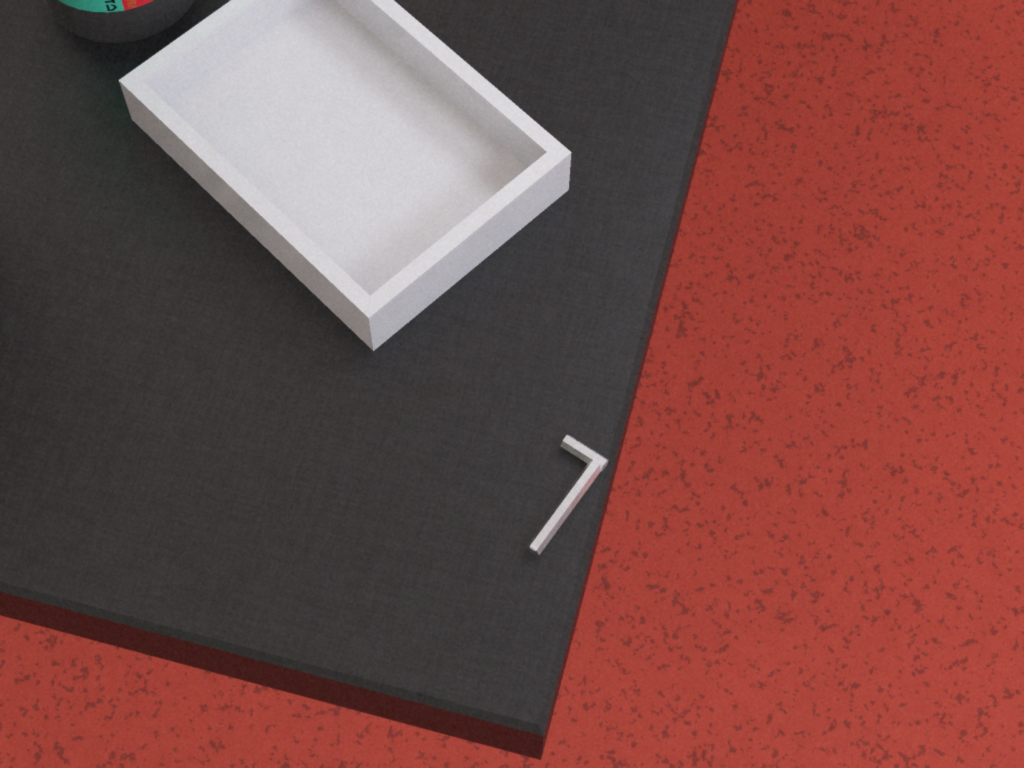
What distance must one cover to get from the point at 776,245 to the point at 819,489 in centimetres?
20.6

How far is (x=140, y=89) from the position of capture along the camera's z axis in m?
0.490

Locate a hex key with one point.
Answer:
[571,494]

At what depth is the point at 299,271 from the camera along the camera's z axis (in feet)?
1.570

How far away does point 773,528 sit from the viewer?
47.01 inches

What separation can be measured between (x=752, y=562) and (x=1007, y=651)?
0.184 m

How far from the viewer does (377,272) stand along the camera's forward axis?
482 millimetres

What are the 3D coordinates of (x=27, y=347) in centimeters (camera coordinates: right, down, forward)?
(-13.7, -1.0, 47.4)

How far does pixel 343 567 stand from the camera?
1.462ft

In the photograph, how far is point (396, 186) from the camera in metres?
0.495

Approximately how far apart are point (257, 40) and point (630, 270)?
0.456 feet

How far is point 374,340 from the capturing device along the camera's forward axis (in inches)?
18.50

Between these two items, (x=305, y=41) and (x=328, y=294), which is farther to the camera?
(x=305, y=41)

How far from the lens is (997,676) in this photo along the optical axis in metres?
1.148

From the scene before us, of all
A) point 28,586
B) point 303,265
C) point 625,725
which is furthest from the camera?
point 625,725

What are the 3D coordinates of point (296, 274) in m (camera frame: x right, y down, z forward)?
(-0.062, -0.032, 0.483)

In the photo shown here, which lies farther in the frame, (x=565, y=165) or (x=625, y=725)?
(x=625, y=725)

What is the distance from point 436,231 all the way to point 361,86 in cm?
5.7
